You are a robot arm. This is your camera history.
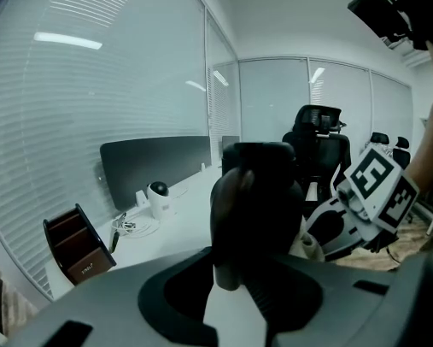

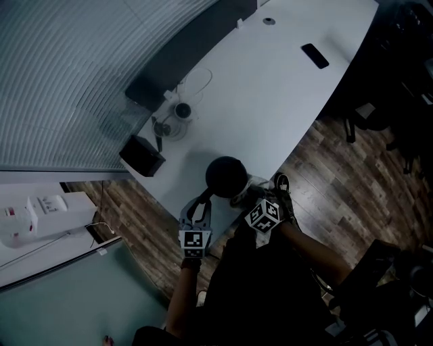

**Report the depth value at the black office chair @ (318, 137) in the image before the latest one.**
Estimated at 0.698 meters.

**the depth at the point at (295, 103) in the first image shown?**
That's 1.582 meters.

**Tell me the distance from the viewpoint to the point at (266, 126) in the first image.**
1.834 meters from the camera.

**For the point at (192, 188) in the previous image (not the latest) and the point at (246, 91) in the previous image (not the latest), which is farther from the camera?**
The point at (246, 91) in the previous image (not the latest), by depth.

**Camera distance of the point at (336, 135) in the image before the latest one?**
Close to 0.635 meters.

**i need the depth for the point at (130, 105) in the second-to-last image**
Looks like 0.448 meters.

